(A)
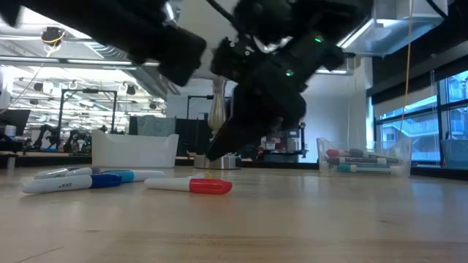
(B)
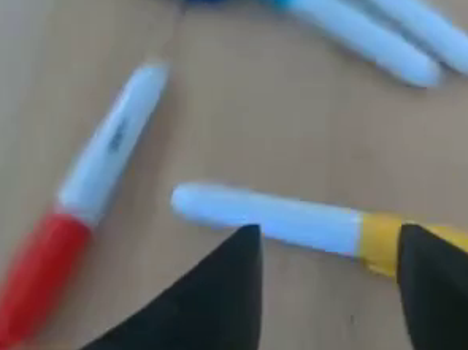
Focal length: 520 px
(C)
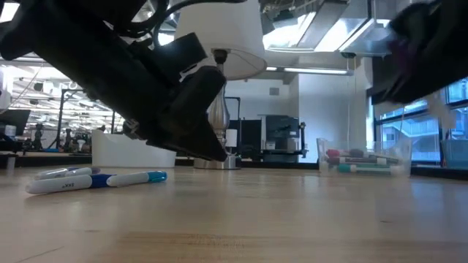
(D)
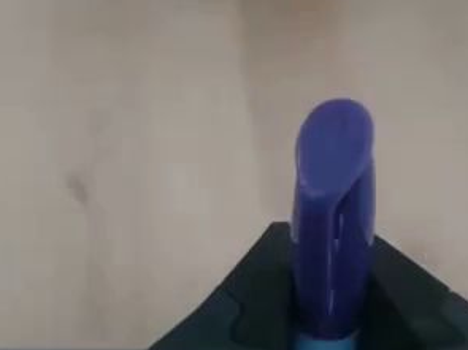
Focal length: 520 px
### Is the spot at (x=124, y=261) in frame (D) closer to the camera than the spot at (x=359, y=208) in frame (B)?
No.

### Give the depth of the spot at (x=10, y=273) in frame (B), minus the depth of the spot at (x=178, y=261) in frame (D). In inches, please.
-1.4 in.

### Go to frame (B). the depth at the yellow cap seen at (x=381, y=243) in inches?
Around 5.2 in.

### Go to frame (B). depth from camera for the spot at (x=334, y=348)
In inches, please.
Around 5.2 in.

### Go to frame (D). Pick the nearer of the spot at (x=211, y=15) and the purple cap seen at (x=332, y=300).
The purple cap seen at (x=332, y=300).

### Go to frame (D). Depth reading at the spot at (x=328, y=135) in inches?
Around 2.9 in.

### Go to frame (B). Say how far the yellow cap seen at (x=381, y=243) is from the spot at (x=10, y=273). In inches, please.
Around 3.9 in.

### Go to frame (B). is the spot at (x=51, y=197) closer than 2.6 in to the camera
No.

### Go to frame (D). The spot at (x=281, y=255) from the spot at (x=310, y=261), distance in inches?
Around 0.5 in.

